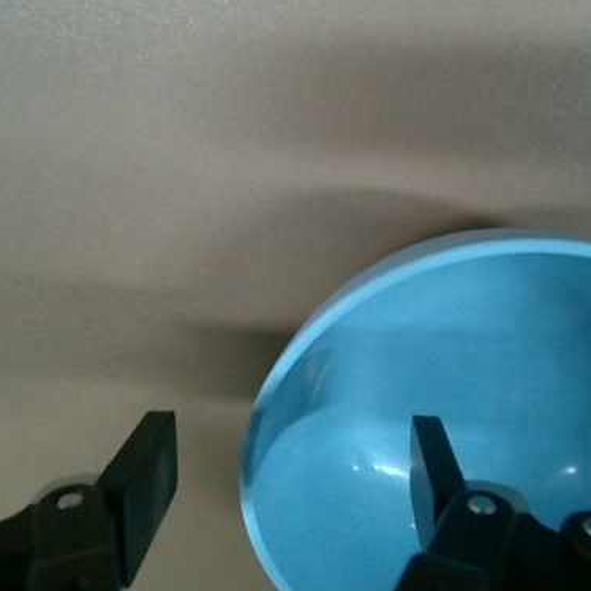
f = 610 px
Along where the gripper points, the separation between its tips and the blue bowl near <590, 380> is 1.1 inches.
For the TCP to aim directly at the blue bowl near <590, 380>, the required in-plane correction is 3.6 inches right and 0.5 inches up.
